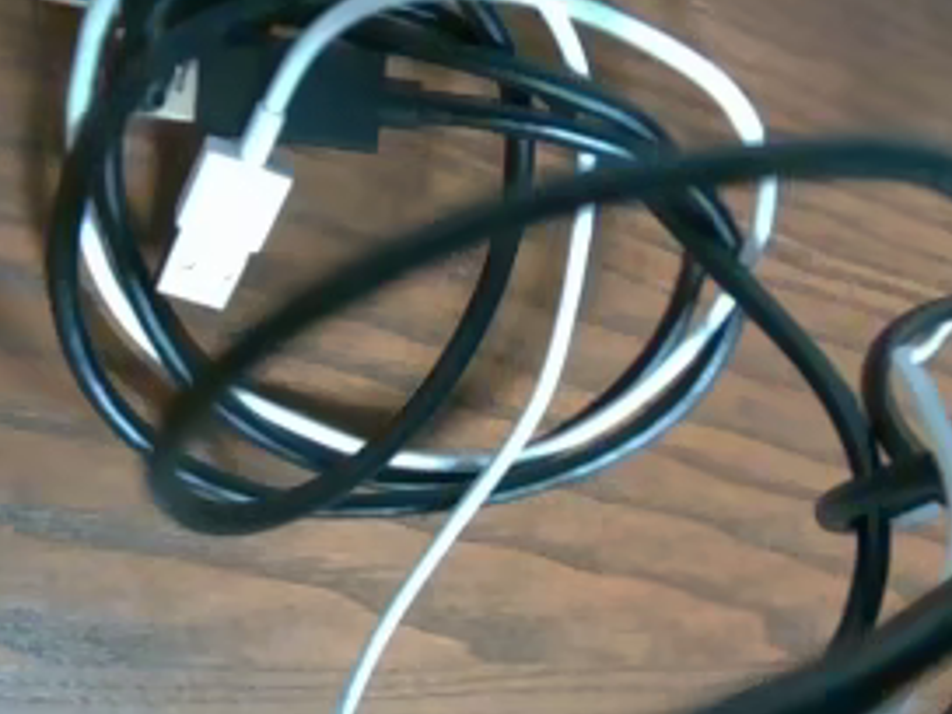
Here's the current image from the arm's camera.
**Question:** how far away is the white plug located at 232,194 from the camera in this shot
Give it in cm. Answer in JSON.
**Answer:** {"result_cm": 17.6}

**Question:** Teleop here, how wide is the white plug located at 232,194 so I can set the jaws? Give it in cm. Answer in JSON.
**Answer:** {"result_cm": 1.4}

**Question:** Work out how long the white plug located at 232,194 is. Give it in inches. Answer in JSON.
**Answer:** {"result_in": 1.0}

